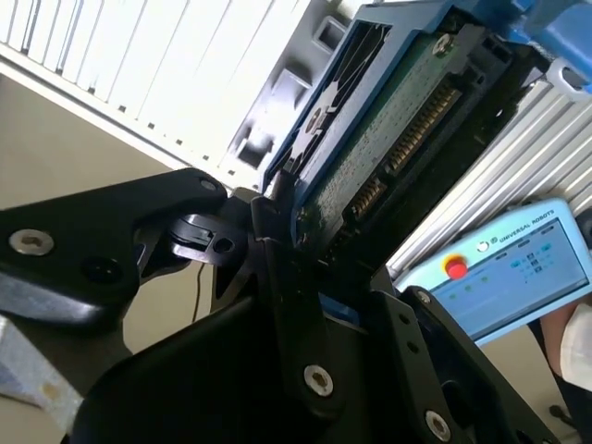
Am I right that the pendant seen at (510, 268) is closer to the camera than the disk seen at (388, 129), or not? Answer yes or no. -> no
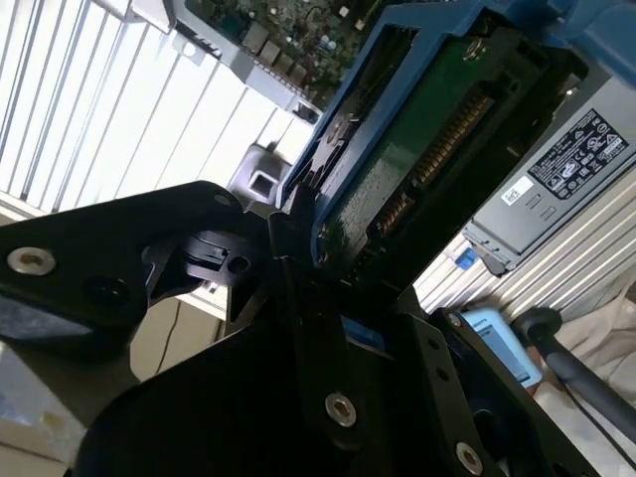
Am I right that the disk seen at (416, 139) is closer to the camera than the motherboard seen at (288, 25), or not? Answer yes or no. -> yes
